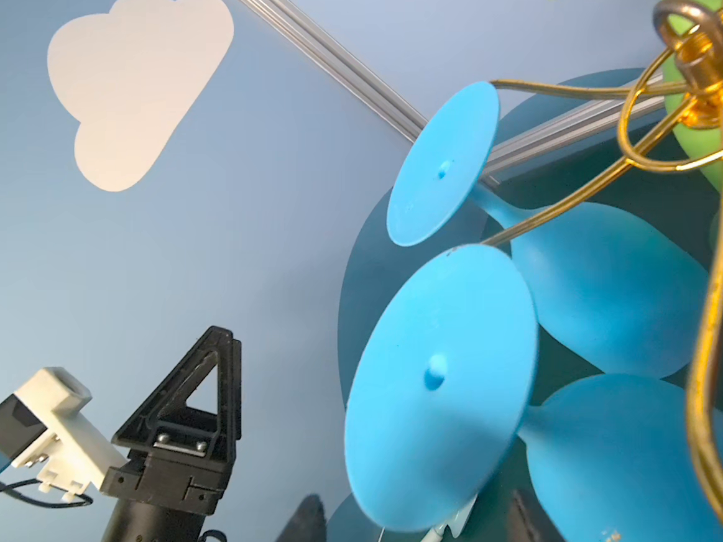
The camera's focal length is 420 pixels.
1. If you stretched a string from the spot at (373, 406) straight to the spot at (483, 265), how long would it be? Roughly is fine. Write numbers in words.
Six centimetres.
2. What's the depth of the spot at (483, 265) in this frame? Roughly is fine. Write numbers in words.
Twelve centimetres.
3. Out of the spot at (43, 154) and the spot at (373, 406), which is closer in?
The spot at (373, 406).
4. Is the spot at (276, 253) more than 96 centimetres from where the picture was taken? Return a boolean.
False
5. Say the depth of the spot at (306, 333). Roughly is fine. Write numbers in words.
Sixty-eight centimetres.
6. please estimate depth for the spot at (552, 62)
Roughly is fine. Write numbers in words.
Fifty-three centimetres.
7. Depth to the spot at (71, 416), please. Roughly is fine. Write numbers in words.
Twenty-nine centimetres.
